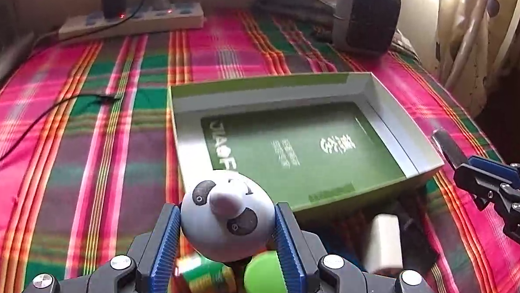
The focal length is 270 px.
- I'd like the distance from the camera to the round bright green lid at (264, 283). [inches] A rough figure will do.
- About 5 in.
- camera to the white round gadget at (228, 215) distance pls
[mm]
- About 104 mm.
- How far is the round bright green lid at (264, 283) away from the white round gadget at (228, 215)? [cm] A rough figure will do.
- About 6 cm.
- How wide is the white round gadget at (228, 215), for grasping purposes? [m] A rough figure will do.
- About 0.04 m.
